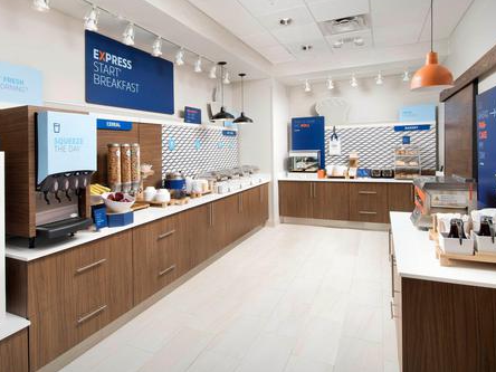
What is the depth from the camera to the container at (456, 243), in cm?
171.2
